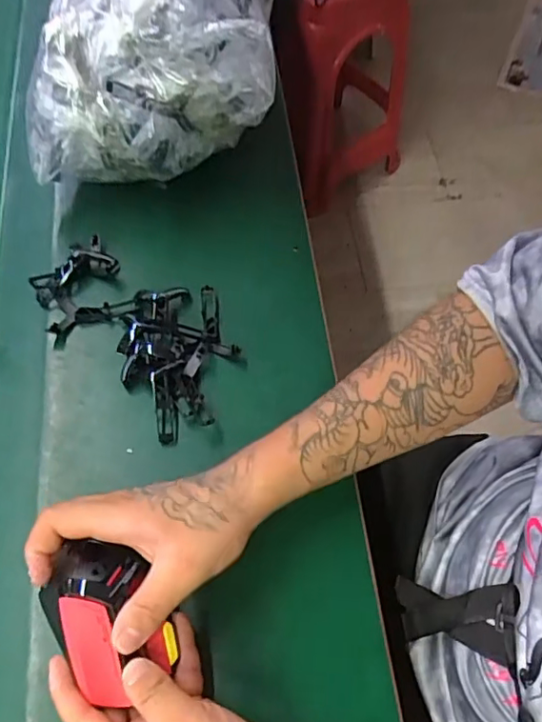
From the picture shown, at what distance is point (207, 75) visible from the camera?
0.502 m

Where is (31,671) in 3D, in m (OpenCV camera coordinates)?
(-0.165, 0.213, 0.359)

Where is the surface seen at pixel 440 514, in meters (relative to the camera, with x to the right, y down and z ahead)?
(0.162, 0.149, 0.516)

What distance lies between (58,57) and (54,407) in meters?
0.283

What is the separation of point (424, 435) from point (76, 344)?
30.3 cm

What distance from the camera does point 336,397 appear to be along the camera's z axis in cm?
39.7

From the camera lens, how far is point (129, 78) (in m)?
0.505

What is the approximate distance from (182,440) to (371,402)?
161 mm

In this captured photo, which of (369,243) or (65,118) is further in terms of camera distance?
(369,243)

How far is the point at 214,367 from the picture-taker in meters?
0.507

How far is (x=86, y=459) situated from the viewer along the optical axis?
1.471 ft

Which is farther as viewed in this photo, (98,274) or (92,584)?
(98,274)

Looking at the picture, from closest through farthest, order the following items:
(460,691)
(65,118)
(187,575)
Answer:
(187,575) < (460,691) < (65,118)

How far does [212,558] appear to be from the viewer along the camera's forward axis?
1.093 ft

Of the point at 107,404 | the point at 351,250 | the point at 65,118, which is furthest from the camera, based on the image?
the point at 351,250

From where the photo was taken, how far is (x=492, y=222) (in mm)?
1626

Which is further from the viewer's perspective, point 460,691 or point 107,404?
point 107,404

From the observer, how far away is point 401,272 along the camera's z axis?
1.456 metres

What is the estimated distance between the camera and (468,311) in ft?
1.331

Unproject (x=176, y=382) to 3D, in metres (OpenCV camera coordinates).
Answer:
(-0.079, 0.023, 0.486)

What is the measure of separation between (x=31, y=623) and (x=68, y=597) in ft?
0.246

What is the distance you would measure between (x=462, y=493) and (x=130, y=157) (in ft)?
1.407

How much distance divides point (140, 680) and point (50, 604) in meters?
0.080
